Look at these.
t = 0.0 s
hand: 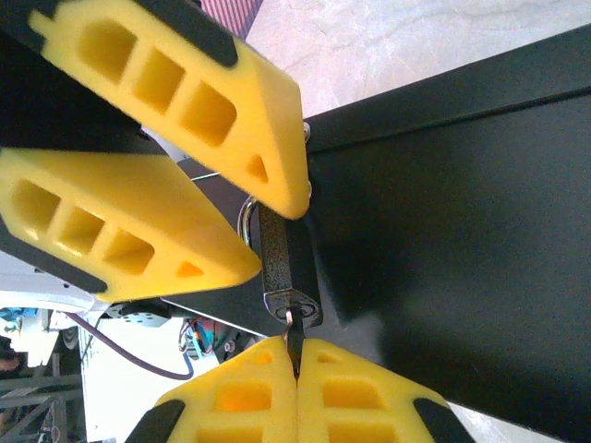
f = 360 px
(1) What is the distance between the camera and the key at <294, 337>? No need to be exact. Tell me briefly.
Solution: Close to 3 inches.
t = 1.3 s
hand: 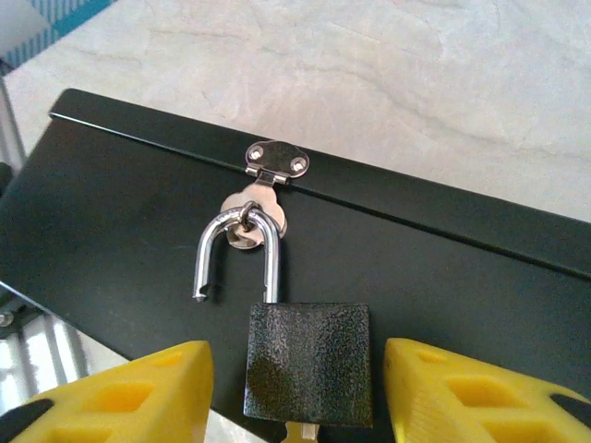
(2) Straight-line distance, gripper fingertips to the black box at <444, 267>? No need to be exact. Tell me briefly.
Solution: Approximately 2 inches.
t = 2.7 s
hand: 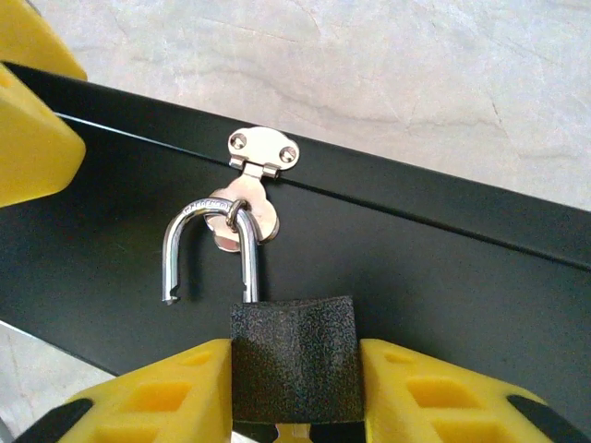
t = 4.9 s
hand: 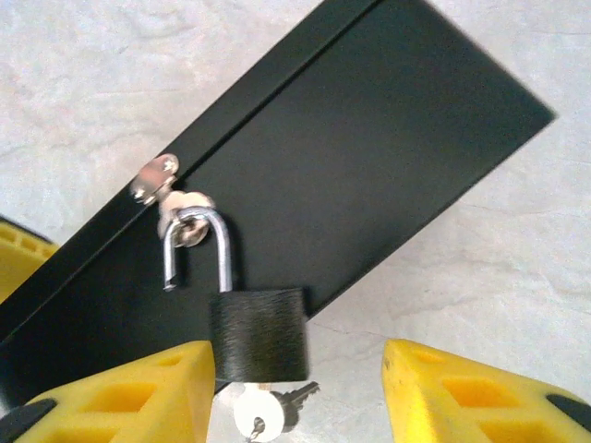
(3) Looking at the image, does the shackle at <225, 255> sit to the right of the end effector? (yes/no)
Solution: No
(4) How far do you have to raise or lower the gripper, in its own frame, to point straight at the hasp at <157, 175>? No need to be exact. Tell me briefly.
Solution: Around 1 inch up, I think.
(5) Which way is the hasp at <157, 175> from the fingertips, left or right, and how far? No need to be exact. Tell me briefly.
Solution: Approximately 2 inches to the left.
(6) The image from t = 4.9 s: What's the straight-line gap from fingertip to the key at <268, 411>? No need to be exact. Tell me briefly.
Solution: 2 inches.
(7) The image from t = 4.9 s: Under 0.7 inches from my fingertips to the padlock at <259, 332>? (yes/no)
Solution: No
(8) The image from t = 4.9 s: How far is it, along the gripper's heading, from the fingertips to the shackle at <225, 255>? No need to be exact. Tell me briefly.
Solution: Roughly 2 inches ahead of the tips.
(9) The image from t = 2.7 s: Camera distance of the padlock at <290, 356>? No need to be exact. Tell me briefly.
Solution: 3 inches or so.
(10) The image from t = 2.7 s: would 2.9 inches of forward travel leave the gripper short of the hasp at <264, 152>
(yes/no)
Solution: No
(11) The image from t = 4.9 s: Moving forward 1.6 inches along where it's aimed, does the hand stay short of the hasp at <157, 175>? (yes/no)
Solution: Yes
